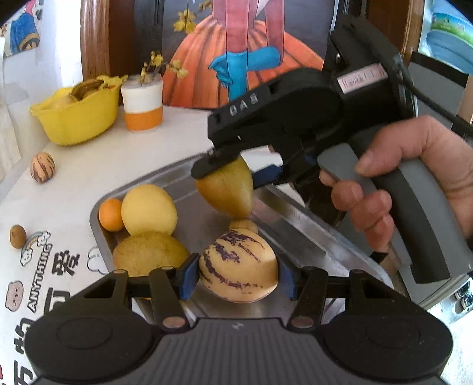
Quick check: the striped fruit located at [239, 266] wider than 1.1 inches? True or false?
true
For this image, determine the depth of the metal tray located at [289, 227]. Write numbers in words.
nine inches
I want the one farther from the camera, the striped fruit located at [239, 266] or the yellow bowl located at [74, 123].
the yellow bowl
